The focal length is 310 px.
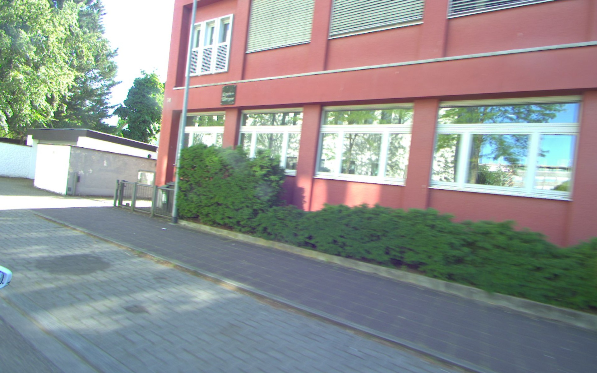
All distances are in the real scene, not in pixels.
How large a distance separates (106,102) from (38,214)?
22.8 meters

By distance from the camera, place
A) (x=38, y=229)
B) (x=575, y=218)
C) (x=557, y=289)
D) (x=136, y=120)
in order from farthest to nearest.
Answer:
(x=136, y=120) > (x=38, y=229) > (x=575, y=218) > (x=557, y=289)

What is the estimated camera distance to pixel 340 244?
6.14 m

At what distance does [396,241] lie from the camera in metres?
5.52

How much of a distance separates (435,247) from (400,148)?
8.59 metres

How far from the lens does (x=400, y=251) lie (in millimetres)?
5515

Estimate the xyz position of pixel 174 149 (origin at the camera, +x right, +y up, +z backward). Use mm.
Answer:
(-4722, 1644, -11589)

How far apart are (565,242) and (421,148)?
3.15 m

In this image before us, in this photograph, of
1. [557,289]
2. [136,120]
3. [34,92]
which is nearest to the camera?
[557,289]

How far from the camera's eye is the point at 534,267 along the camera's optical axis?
15.0 ft

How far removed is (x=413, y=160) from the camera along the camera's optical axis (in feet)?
23.2

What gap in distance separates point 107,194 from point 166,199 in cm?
461

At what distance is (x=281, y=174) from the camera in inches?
311

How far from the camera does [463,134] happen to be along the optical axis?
677 centimetres

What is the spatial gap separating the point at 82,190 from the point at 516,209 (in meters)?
14.8

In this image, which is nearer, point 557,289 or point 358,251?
point 557,289

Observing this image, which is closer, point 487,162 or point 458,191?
point 458,191

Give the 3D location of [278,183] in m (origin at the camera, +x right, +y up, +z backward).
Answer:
(-0.54, 0.28, -7.64)

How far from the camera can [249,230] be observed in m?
7.48

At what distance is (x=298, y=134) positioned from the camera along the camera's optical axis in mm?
8964

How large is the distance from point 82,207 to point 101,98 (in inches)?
765

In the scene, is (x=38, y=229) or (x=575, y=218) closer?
(x=575, y=218)

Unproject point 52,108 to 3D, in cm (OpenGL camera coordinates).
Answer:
(-1567, 525, -1940)
